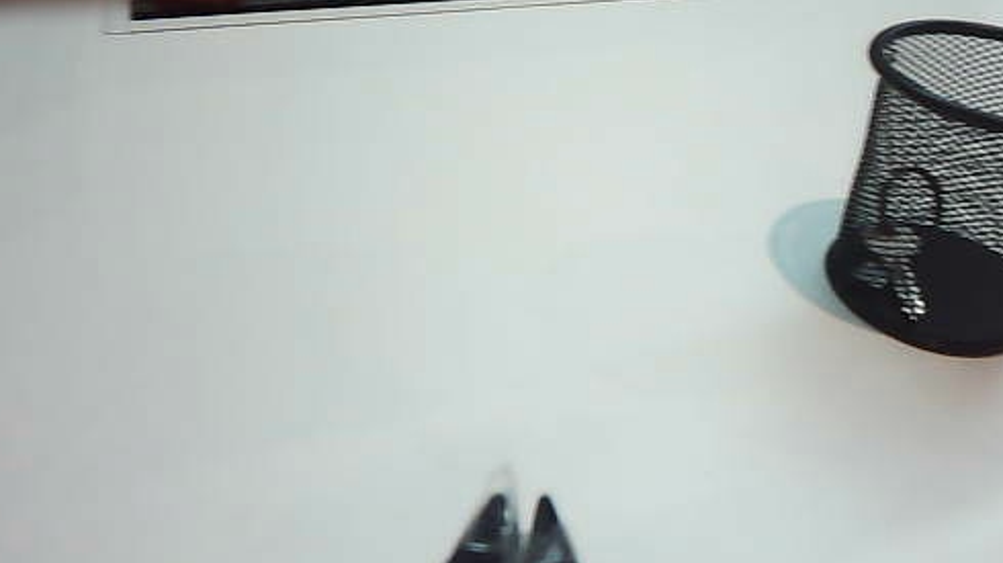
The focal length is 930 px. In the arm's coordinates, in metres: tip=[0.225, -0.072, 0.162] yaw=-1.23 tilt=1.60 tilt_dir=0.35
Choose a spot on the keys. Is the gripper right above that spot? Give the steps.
Keys: pixel (899, 254)
Where the gripper would land: below the picture
Offset right in the picture ≈ 0.117 m
Offset up in the picture ≈ 0.224 m
Picture right, in the arm's axes = (cos(yaw), sin(yaw)) = (cos(-1.23), sin(-1.23)) = (0.334, -0.942)
Picture up, in the arm's axes = (-sin(yaw), cos(yaw)) = (0.942, 0.334)
Move = offset right × picture right + offset up × picture up = 0.117 × (0.334, -0.942) + 0.224 × (0.942, 0.334) = (0.250, -0.035) m
Target = tip + move = (0.225, -0.072) + (0.250, -0.035) = (0.475, -0.107) m
Distance to move = √(0.250² + (-0.035)²) = 0.252 m
Lined up (within 0.02 m)? 0.252 ≥ 0.02, so no
